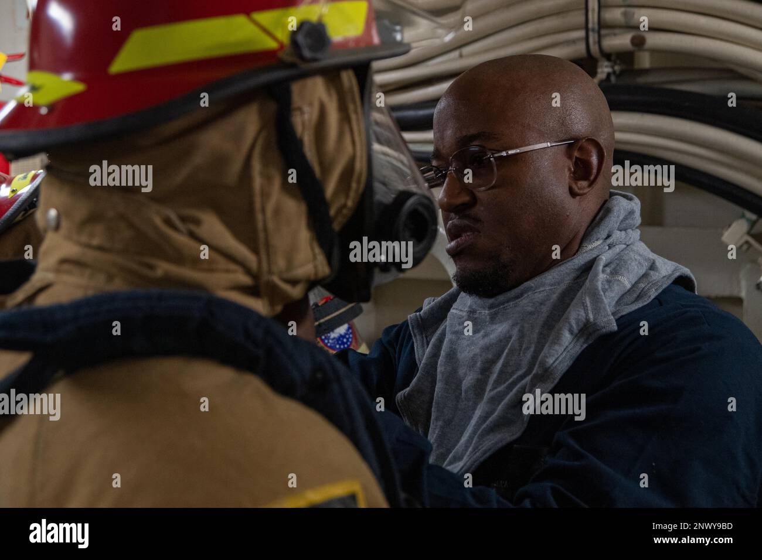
Say which is more distant from the camera: the yellow reflective stripe on helmet at [190, 43] or the eyeglass temple arm. Answer: eyeglass temple arm
How much jaw opening does the yellow reflective stripe on helmet at [190, 43] require? (in millimetres) Answer: 28
